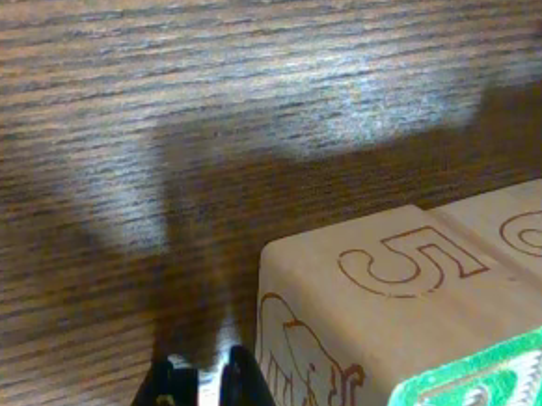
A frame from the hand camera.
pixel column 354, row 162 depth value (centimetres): 9.5
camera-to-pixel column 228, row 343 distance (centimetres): 9.9
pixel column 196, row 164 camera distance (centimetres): 8.1
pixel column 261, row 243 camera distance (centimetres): 9.3
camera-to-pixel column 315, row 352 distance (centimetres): 8.3
